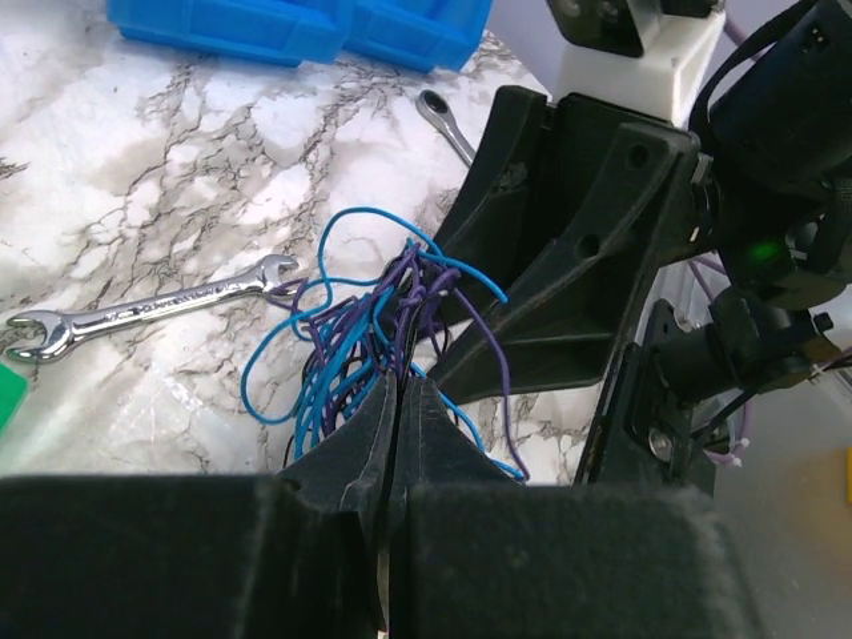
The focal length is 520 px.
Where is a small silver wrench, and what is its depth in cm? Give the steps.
Position in the image: (67, 332)
Endpoints: (43, 336), (283, 280)
Size in pixels = √((283 - 43)² + (336 - 280)²) = 246 px
True size ≈ 12.2 cm
Distance from the camera = focal length · true size / size in pixels = 520 · 12.2 / 246 = 25.8 cm
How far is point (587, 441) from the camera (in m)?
0.411
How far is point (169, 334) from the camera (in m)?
0.267
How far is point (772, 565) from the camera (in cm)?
47.0
